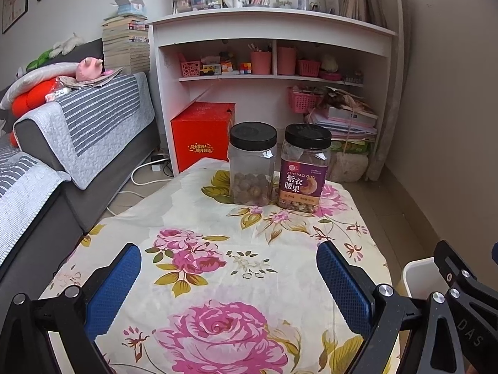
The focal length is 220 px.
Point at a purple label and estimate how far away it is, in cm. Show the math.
Position in the image: (301, 182)
Edges: (279, 179), (323, 186)
Apparent size = √((323 - 279)² + (186 - 179)²) = 45 px
Physical size ≈ 8.9 cm
Depth = focal length · physical size / apparent size = 220 · 8.9 / 45 = 43.5 cm
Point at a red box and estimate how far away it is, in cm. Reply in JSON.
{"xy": [200, 129], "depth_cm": 96.1}
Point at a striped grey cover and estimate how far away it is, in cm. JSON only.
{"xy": [94, 112], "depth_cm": 69.1}
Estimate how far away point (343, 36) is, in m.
0.621
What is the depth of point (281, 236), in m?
0.400
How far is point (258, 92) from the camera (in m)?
1.195
